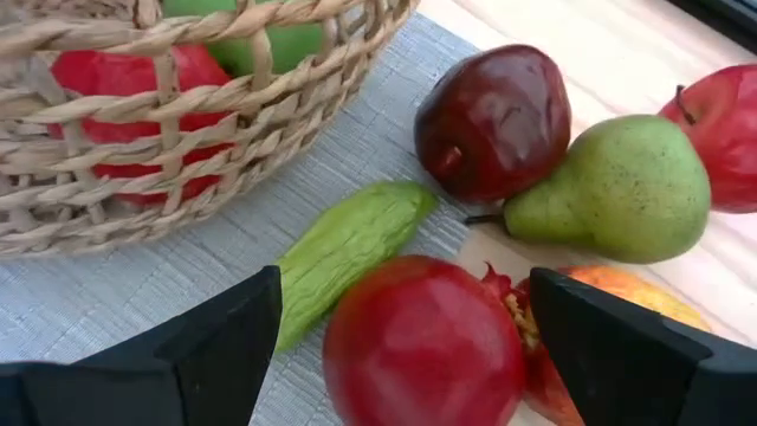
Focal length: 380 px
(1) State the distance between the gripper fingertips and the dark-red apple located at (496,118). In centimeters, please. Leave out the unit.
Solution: 10.2
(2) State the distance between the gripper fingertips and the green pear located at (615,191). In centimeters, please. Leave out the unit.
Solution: 12.3
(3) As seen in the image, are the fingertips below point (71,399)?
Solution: no
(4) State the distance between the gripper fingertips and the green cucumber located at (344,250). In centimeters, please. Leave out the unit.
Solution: 7.1
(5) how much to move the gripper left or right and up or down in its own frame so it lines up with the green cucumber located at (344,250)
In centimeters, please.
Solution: left by 2.5, then down by 2.1
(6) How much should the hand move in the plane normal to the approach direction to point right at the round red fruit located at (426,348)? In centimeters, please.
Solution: right by 0.7, then down by 3.6
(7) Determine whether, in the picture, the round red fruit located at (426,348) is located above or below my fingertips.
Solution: below
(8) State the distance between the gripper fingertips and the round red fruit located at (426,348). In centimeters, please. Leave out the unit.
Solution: 3.9
